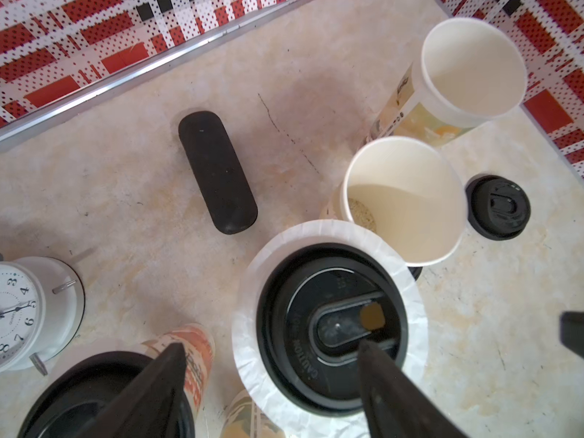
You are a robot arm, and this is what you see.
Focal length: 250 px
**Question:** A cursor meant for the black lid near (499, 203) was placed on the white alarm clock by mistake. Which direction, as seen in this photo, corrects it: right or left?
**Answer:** Right

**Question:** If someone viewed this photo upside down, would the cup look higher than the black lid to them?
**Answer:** No

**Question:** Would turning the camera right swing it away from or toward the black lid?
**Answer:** Toward

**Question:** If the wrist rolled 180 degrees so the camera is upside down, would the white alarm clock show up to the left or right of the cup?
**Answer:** Right

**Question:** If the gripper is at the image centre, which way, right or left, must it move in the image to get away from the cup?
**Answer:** Left

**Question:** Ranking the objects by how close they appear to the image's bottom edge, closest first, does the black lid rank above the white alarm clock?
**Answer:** No

